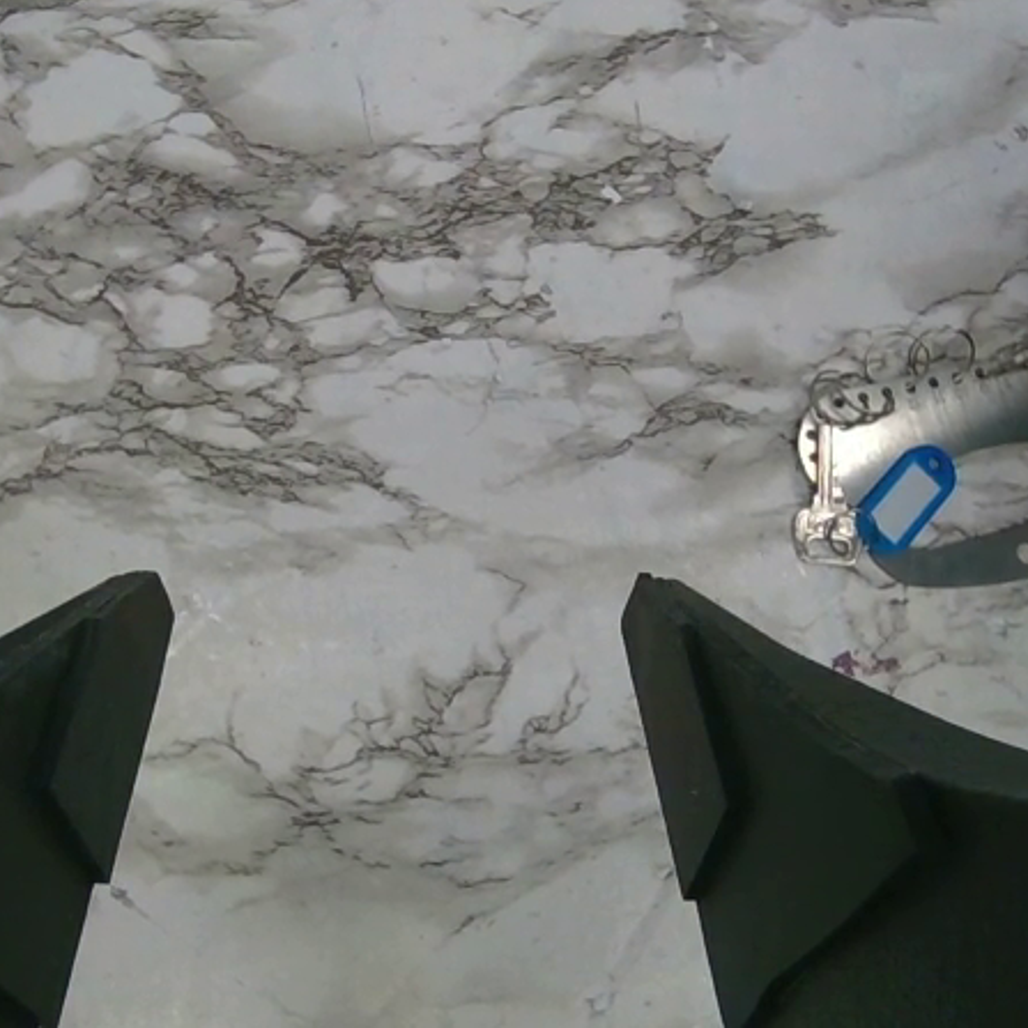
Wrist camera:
Hey, how wide's the blue tag near (911, 493)?
About 0.022 m, judging by the image.

What is the distance between the camera and the blue tag near (911, 493)?
0.333 m.

